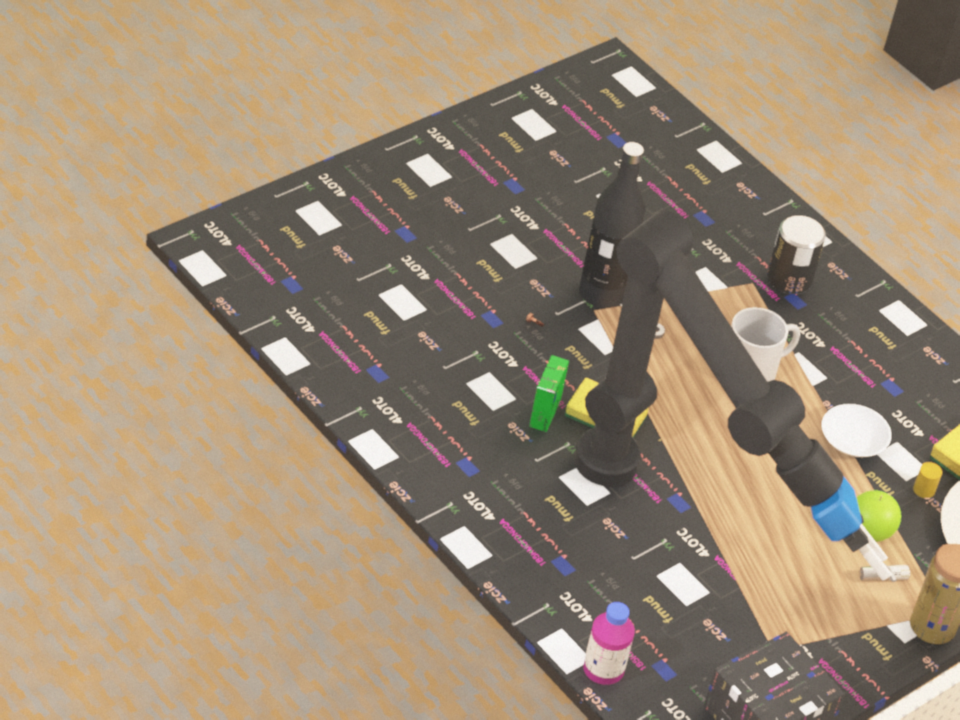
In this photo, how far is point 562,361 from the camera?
4073 mm

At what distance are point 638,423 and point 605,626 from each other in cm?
47.6

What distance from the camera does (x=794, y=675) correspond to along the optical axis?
12.172 ft

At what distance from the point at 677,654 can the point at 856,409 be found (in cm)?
57.1

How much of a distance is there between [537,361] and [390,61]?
1.805 m

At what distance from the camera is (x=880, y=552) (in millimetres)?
3781

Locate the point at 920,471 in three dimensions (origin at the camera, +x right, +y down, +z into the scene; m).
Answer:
(0.657, 0.166, 4.066)

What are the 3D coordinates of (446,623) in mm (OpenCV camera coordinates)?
(-59, 464, 4796)

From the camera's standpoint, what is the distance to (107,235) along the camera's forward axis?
537.3cm

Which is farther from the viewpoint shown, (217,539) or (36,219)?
(36,219)

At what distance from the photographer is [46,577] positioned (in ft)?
15.613

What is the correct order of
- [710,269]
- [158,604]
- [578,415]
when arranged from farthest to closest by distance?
[158,604] > [710,269] > [578,415]

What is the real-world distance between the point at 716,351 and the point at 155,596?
1462mm

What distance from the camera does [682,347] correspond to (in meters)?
4.248

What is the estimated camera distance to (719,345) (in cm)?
367.5

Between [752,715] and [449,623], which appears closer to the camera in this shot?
[752,715]

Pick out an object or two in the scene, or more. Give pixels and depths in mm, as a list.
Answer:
- bowl [856,430]: 4163 mm

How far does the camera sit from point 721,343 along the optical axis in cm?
367.5
